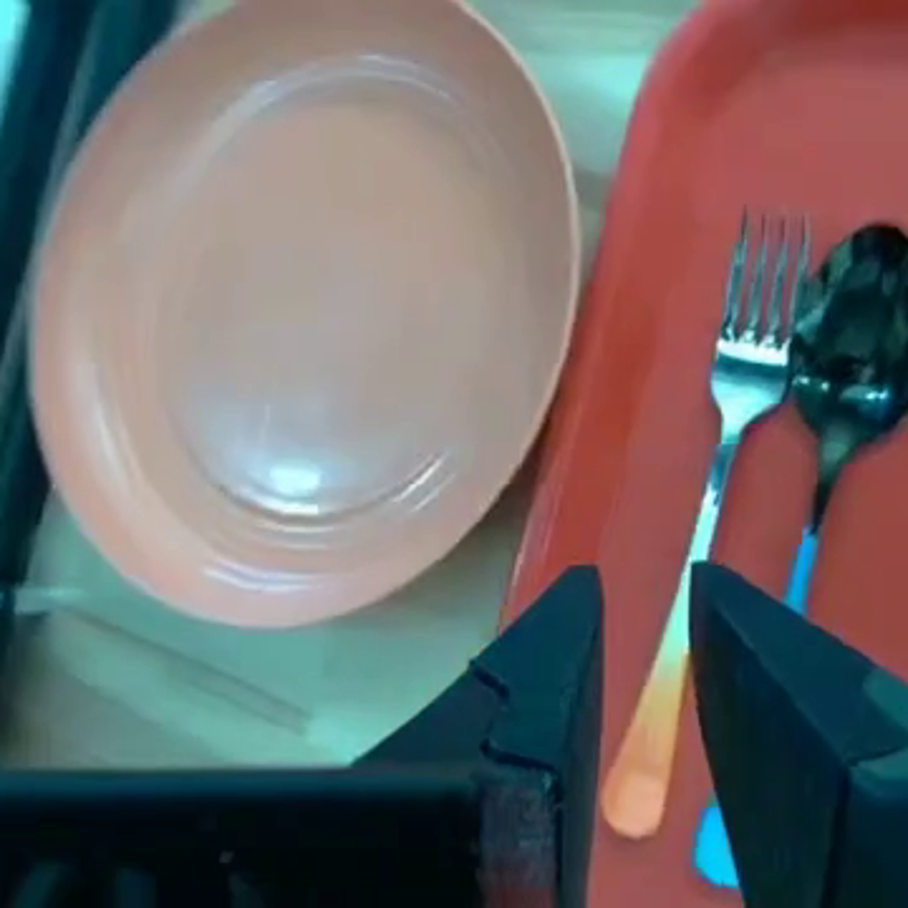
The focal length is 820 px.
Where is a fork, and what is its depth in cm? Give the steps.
Position in the image: (757, 314)
Edges: (635, 835), (784, 217)
Apparent span = √((784 − 635)² + (835 − 217)²) = 636 px
Physical span ≈ 20.8 cm
Distance = focal length × physical span ÷ apparent span = 820 × 20.8 ÷ 636 = 26.8 cm
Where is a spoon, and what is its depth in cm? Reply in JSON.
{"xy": [866, 326], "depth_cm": 23.6}
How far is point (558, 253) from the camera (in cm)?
26.2
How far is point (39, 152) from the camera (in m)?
0.388
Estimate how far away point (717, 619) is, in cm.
9.0
